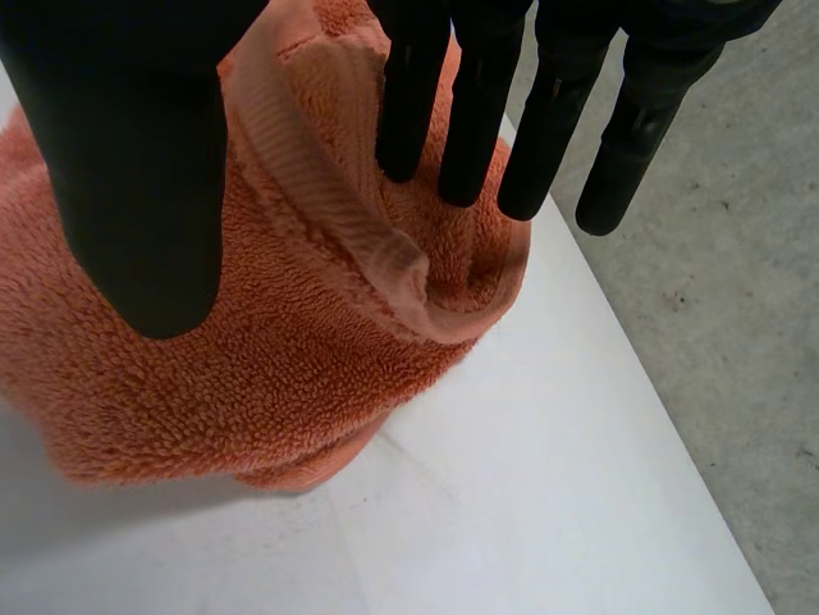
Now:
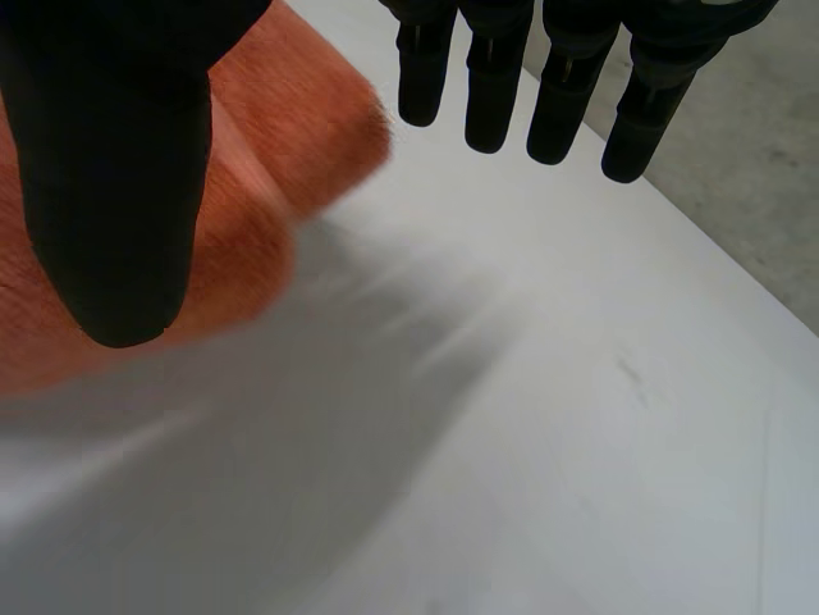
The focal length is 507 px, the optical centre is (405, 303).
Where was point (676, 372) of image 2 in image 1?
out of view
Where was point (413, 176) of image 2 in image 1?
[476, 382]
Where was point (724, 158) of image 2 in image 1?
[752, 432]
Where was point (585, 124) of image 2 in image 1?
[628, 341]
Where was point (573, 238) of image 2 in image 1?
[601, 488]
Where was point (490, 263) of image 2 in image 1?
[524, 512]
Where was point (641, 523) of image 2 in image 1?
out of view
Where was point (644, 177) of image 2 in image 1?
[667, 414]
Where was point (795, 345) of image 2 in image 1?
out of view
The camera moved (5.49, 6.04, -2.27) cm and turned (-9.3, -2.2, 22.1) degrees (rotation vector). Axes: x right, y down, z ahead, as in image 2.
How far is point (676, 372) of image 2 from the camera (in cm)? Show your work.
Match in image 1: out of view, so can't triangulate
Estimated depth: about 34.7 cm
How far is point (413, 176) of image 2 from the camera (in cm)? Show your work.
Match in image 1: (476, 382)
Lens distortion: small
Without the rotation = (476, 382) rotated by (9.3, 2.2, -22.1) degrees = (504, 265)
Parallax in x = 504 - 413 = 91 px
Pixels from centre = 504 - 405 = 99 px
Depth = (focal length * move right - pixels from centre * move ahead) / parallax = (507 * 5.49 - 99 * (-2.27)) / 91 = (2783.43 - (-224.73)) / 91 = 3008.16 / 91 = 33.1 cm
